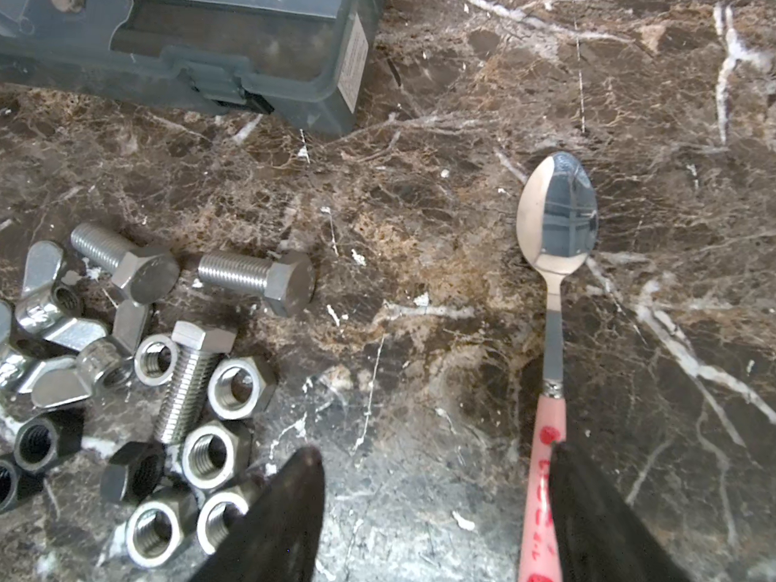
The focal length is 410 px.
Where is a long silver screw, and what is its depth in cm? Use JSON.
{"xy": [281, 282], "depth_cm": 17.4}
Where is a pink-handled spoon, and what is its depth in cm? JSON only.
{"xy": [559, 202], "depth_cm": 17.5}
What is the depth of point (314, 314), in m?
0.19
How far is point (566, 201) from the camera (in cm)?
17.5
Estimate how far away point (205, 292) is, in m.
0.20
